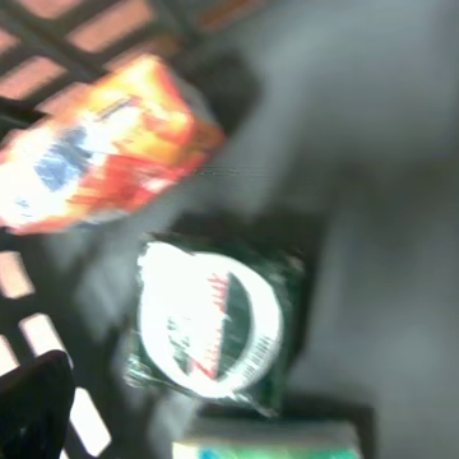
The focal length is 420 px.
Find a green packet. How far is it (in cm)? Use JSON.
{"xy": [218, 287], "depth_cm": 16.1}
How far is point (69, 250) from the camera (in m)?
0.19
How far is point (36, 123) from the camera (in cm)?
15.9
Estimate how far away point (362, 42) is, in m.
0.17
